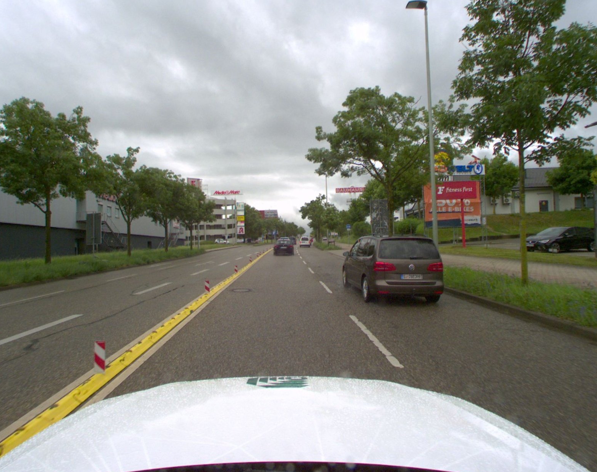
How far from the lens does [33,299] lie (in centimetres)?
1066

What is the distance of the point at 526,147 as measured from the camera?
350 inches

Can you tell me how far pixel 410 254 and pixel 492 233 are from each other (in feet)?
123

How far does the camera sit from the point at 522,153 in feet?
29.4

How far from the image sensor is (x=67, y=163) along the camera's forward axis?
1671 cm

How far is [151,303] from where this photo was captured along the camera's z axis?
29.3 feet

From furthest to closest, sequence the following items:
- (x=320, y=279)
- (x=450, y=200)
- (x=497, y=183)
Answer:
(x=497, y=183) → (x=450, y=200) → (x=320, y=279)

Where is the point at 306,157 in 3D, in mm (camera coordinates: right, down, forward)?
(331, -4231, 20515)

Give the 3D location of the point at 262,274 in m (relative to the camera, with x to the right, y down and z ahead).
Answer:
(-1.62, 1.65, 15.98)

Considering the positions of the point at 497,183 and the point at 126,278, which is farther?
the point at 497,183

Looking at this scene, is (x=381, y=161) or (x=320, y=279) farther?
(x=381, y=161)

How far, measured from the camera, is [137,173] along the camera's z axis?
28.3m

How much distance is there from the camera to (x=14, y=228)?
109 ft

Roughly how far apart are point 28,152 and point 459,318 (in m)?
19.4

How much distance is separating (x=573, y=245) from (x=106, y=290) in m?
23.4

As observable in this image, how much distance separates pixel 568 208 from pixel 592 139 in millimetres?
48967

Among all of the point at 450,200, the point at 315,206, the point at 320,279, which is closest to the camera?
the point at 320,279

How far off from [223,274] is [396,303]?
9.83 meters

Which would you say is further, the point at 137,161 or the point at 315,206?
the point at 315,206

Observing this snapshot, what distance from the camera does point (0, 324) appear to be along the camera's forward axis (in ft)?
23.5

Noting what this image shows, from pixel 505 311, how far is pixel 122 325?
7600mm

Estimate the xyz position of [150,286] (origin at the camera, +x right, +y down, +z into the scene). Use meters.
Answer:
(-5.28, 1.77, 12.76)

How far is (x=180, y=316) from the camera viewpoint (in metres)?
6.97
